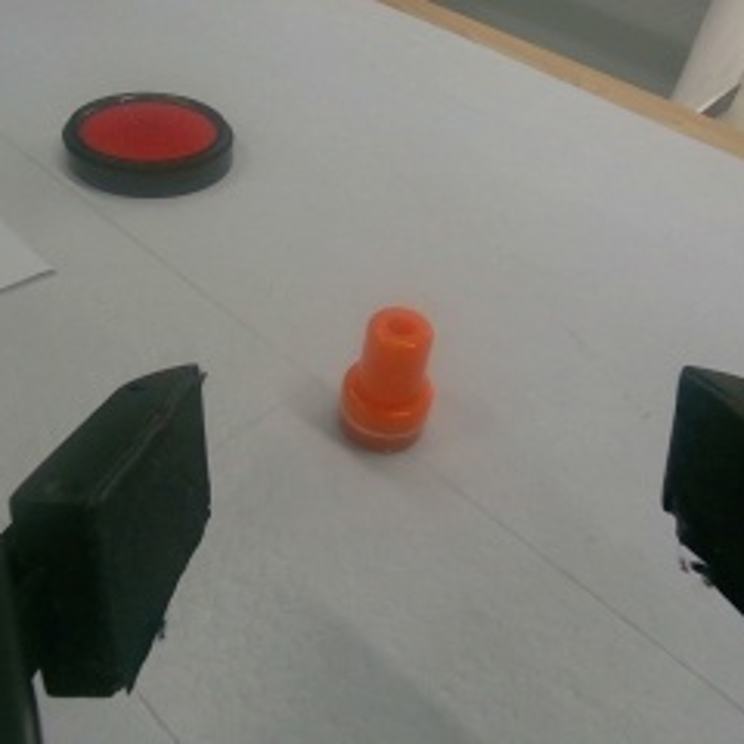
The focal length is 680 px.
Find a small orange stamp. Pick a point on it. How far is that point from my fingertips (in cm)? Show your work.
Where the fingertips would meet: pixel (430, 410), depth ≈ 11.2 cm
Small orange stamp: pixel (389, 382), depth ≈ 18.1 cm
Ahead = object depth - fingertip depth = 18.1 - 11.2 = 6.9 cm
Right of the fingertips ≈ -0.6 cm
Down from the fingertips ≈ -0.3 cm
Straight-line distance = sqrt(ahead^2 + right^2 + down^2) = sqrt(6.9^2 + (-0.6)^2 + (-0.3)^2) = 6.9 cm
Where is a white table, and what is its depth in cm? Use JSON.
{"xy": [590, 203], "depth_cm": 31.4}
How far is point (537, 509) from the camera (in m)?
0.19
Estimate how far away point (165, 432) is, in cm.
8.2
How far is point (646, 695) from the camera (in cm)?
15.6
